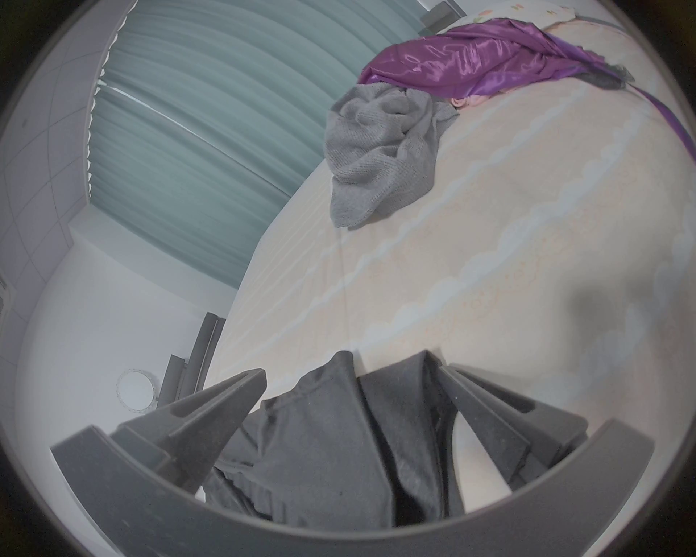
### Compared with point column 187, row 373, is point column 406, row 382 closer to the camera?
yes

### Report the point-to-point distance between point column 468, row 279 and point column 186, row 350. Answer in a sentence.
The segment joining point column 468, row 279 and point column 186, row 350 has a length of 260.3 centimeters.

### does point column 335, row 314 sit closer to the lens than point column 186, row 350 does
yes

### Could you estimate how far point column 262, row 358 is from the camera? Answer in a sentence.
The camera is separated from point column 262, row 358 by 28.1 centimeters.

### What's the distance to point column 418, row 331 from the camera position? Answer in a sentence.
The distance from the camera to point column 418, row 331 is 11.5 centimeters.

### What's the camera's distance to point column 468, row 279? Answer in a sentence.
The camera depth at point column 468, row 279 is 10.4 centimeters.

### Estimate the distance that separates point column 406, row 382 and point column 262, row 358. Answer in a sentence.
Between point column 406, row 382 and point column 262, row 358, the distance is 26.5 centimeters.

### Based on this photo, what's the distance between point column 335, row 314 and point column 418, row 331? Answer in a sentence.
The 3D distance between point column 335, row 314 and point column 418, row 331 comes to 9.3 centimeters.

